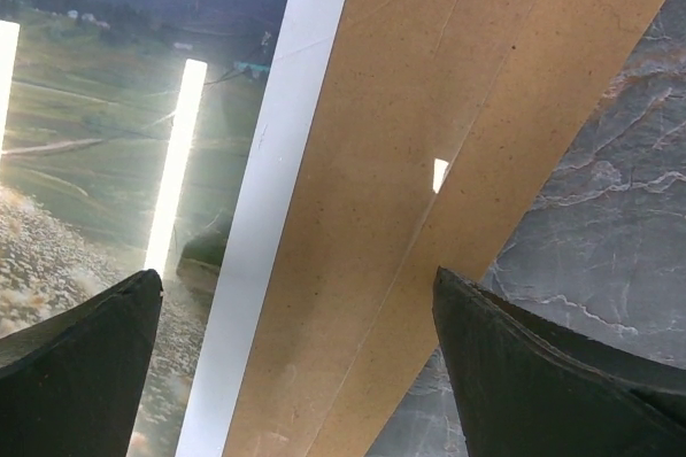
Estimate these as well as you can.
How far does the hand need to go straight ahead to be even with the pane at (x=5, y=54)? 60 mm in the pointing direction.
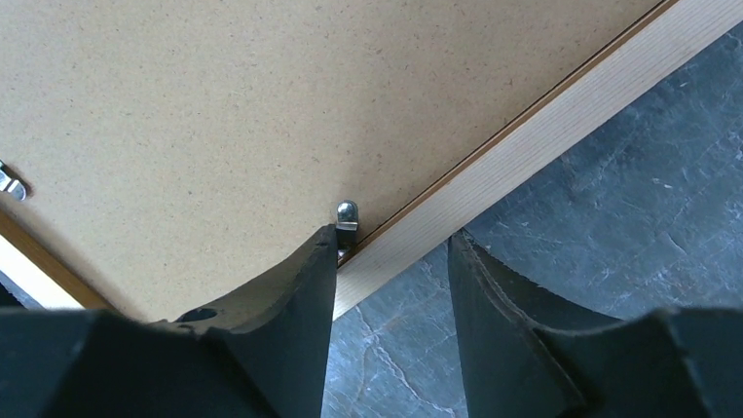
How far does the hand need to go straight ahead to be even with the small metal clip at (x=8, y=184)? 25 mm in the pointing direction.
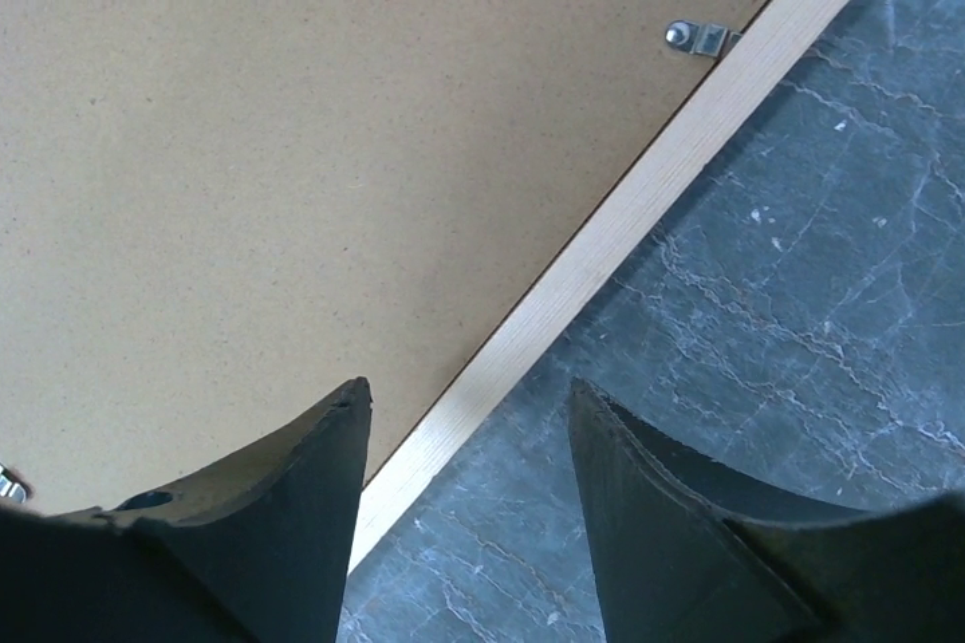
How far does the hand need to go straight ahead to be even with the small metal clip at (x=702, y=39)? 87 mm in the pointing direction.
